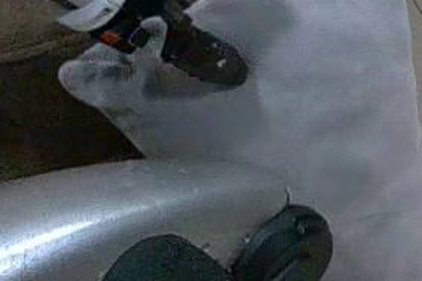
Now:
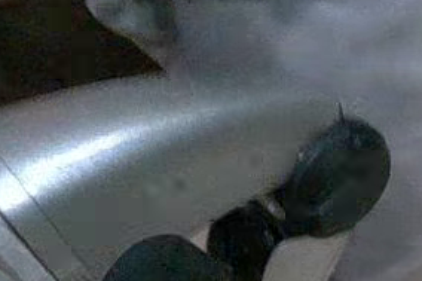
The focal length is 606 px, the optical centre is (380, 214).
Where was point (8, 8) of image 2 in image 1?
out of view
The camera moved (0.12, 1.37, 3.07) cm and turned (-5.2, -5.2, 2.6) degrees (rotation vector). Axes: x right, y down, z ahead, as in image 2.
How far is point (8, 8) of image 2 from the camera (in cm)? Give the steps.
Match in image 1: out of view, so can't triangulate
Estimated depth ~ 41.4 cm
